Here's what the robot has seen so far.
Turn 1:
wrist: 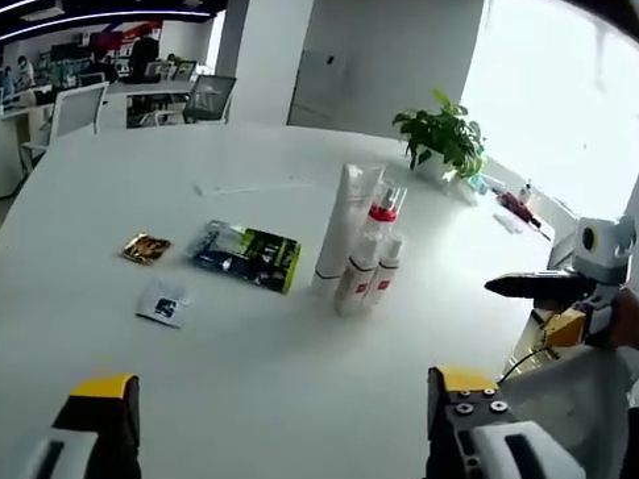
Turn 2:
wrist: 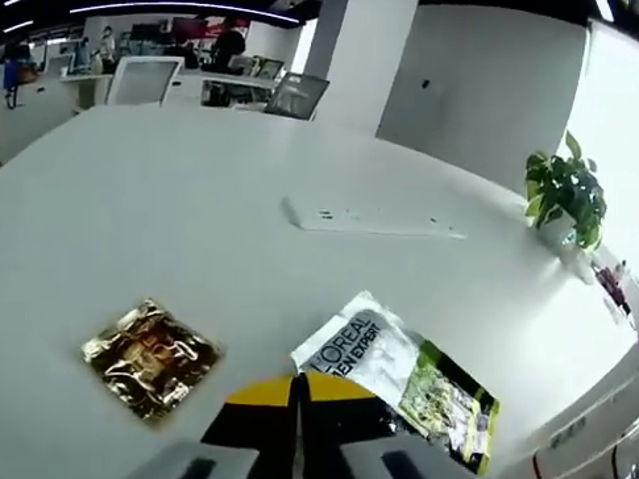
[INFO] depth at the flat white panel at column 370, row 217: 35.0 cm
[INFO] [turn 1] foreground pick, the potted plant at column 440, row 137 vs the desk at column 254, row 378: the desk
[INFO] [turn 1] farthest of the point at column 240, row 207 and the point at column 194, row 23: the point at column 194, row 23
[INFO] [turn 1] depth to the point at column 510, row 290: 27.1 cm
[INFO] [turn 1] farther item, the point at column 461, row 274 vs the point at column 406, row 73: the point at column 406, row 73
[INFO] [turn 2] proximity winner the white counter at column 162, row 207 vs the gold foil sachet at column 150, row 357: the gold foil sachet
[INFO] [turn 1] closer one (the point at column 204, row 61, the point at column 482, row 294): the point at column 482, row 294
